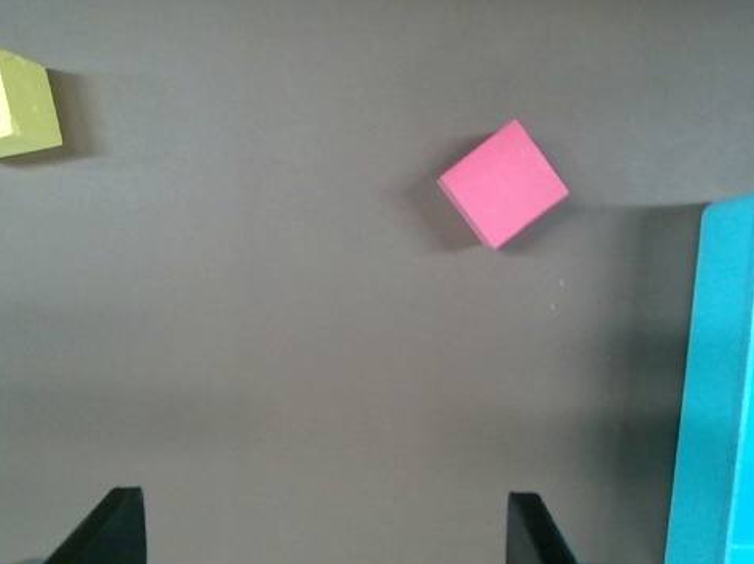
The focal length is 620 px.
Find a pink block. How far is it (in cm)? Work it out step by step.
Position in the image: (504, 184)
Opposite edges: (462, 216), (542, 155)
Span in the image = sqrt((542 - 462)**2 + (216 - 155)**2) = 101 px
Actual span ~ 6.4 cm
Depth = focal length * actual span / span in the image = 620 * 6.4 / 101 = 39.3 cm
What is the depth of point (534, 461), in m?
0.475
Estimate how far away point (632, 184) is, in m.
0.449
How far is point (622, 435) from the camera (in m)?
0.469
